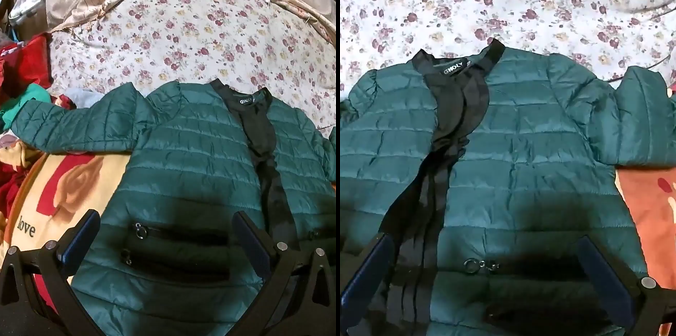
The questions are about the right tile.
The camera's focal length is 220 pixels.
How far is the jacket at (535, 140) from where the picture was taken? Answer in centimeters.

The depth is 29.0 centimeters.

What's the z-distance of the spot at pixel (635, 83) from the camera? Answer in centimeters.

I'd say 27.0 centimeters.

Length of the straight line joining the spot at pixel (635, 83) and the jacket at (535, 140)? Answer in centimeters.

I'd say 17.7 centimeters.

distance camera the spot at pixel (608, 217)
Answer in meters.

The depth is 0.208 meters.

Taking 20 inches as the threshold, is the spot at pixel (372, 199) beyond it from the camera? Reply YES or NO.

NO.

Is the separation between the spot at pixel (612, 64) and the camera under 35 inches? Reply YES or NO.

YES.

